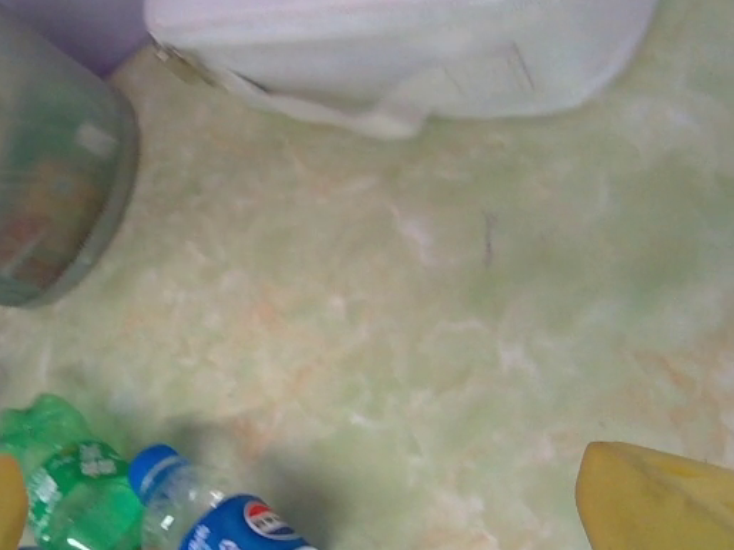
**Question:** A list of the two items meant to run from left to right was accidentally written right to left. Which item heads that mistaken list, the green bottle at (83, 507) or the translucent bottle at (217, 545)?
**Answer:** the translucent bottle

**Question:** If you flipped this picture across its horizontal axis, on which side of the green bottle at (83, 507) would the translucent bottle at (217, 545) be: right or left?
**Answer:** right

